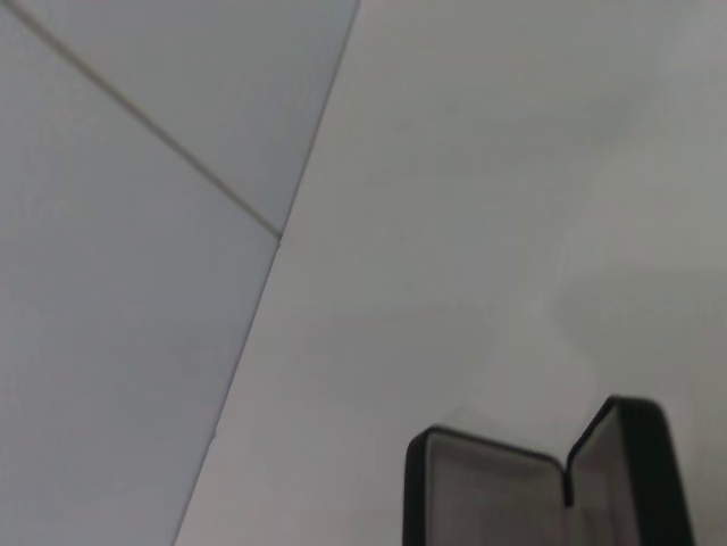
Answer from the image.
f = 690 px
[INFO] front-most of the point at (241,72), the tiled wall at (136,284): The tiled wall at (136,284).
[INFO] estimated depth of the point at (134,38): 35.6 centimeters.
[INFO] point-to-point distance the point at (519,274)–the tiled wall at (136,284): 18.8 centimeters.
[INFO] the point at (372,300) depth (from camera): 36.9 centimeters.
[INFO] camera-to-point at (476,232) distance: 35.4 centimeters.
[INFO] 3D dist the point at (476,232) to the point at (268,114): 16.3 centimeters.
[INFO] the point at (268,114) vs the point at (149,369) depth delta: 8.5 centimeters.
